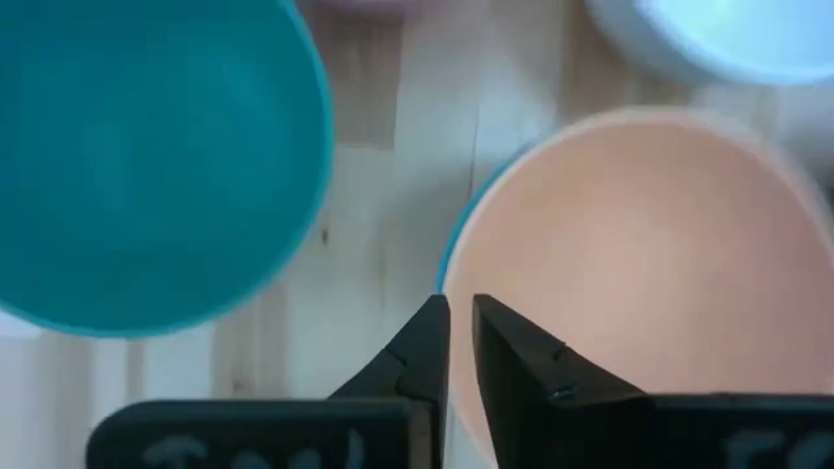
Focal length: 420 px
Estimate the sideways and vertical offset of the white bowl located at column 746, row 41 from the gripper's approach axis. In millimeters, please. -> right by 171 / up by 76
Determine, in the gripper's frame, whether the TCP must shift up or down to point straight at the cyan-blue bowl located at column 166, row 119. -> up
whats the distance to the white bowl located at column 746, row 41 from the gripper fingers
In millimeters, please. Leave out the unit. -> 246
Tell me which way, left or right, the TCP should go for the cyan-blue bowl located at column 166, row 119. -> left
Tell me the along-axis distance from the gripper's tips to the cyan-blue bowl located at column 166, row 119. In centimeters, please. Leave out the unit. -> 11.3
